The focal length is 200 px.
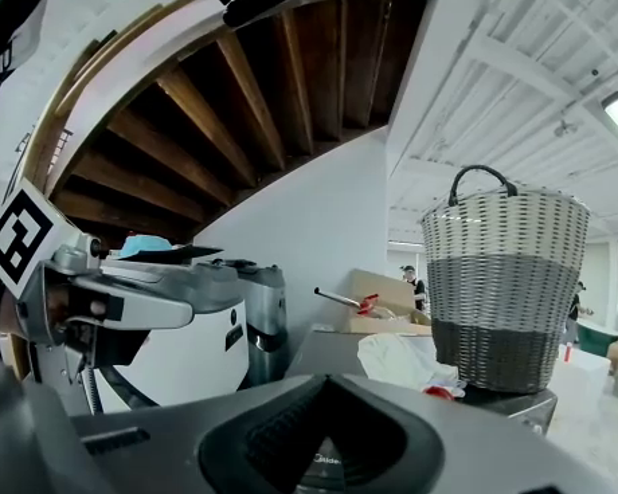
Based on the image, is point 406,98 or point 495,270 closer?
point 495,270

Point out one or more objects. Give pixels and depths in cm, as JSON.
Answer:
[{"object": "machine", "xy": [331, 340], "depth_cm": 63.4}, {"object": "basket", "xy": [503, 293], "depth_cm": 28.3}]

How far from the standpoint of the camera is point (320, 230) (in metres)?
1.731

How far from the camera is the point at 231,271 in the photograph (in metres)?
0.668

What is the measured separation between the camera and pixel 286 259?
5.656ft

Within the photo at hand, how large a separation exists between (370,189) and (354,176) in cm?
18.6

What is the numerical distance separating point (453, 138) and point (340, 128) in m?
1.335

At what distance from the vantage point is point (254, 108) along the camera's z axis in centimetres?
103.1

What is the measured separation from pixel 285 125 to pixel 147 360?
1.547m

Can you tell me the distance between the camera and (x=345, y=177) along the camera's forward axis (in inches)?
69.07

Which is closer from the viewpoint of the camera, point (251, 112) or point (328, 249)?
point (251, 112)

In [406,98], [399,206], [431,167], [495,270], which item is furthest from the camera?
[399,206]

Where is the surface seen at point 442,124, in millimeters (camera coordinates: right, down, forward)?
(1287, -1280, 1659)

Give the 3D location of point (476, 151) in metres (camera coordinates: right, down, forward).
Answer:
(1.917, -1.213, 1.866)

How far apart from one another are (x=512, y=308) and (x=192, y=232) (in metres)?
2.118

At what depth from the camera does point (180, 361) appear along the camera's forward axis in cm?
39.5

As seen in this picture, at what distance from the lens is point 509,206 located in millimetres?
275

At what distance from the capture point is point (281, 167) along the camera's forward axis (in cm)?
169.4
